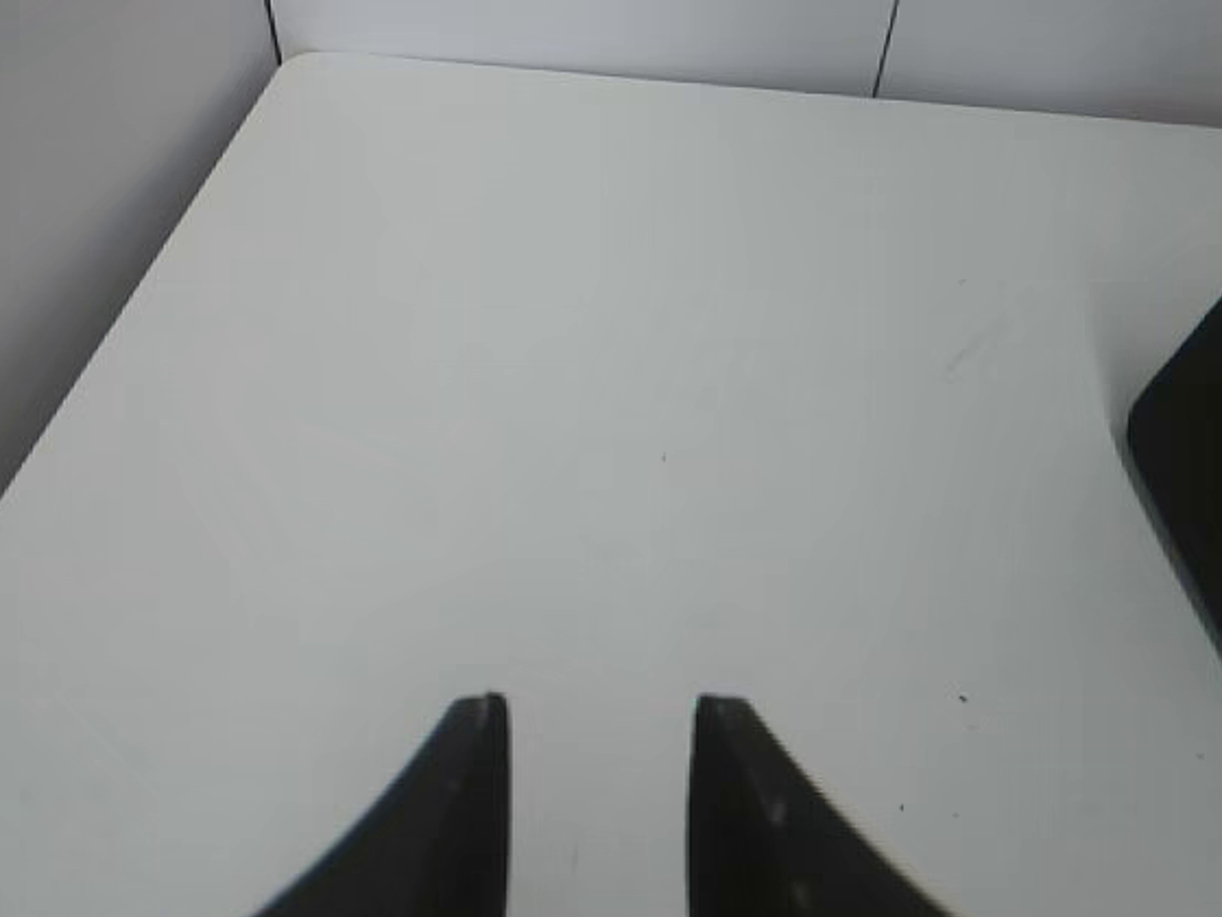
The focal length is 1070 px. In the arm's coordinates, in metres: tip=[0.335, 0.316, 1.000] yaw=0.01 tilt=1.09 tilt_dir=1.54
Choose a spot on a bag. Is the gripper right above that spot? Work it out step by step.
Bag: at (1216, 492)
Spot straight below the gripper: below the picture
Offset right in the picture ≈ 0.234 m
Offset up in the picture ≈ 0.206 m
Picture right, in the arm's axes = (cos(yaw), sin(yaw)) = (cos(0.01), sin(0.01)) = (1.000, 0.010)
Picture up, in the arm's axes = (-sin(yaw), cos(yaw)) = (-0.010, 1.000)
Move = offset right * picture right + offset up * picture up = 0.234 * (1.000, 0.010) + 0.206 * (-0.010, 1.000) = (0.232, 0.208) m
Target = tip + move = (0.335, 0.316) + (0.232, 0.208) = (0.567, 0.524) m
Length of the move = sqrt(0.232^2 + 0.208^2) = 0.312 m
Lined up (within 0.02 m)? 0.312 >= 0.02, so no
